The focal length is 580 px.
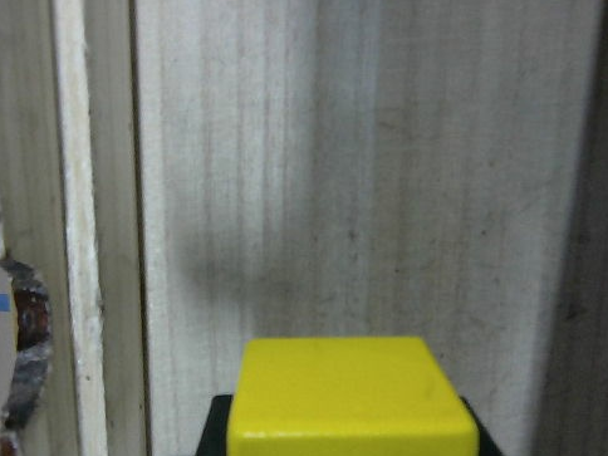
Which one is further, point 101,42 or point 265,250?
point 265,250

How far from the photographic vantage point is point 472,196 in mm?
191

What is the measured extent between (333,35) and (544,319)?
11.7 cm

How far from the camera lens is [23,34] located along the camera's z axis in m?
0.13

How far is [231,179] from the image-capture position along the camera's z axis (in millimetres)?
188

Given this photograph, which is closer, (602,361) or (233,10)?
(233,10)

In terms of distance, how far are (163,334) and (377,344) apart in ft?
0.27

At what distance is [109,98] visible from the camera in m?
0.16

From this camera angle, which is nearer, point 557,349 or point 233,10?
point 233,10

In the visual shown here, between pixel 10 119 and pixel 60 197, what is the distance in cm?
2.9

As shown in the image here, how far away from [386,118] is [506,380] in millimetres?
99

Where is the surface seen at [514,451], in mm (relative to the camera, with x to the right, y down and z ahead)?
(75, 79, 207)

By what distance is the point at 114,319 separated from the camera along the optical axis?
0.17 m

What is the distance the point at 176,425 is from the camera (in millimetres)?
203

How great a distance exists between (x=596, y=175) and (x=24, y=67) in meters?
0.17

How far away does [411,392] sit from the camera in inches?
4.92

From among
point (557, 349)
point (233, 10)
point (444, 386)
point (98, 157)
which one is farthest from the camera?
point (557, 349)

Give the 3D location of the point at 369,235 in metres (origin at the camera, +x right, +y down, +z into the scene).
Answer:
(0.022, 0.003, 0.193)

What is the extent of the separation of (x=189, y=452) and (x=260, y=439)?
0.355ft

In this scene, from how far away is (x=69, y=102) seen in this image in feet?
0.48

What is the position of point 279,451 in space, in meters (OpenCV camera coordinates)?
(-0.005, 0.043, 0.112)

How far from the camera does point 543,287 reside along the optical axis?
197mm

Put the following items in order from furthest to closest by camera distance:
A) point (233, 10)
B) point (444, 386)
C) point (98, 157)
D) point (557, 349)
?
point (557, 349) → point (233, 10) → point (98, 157) → point (444, 386)
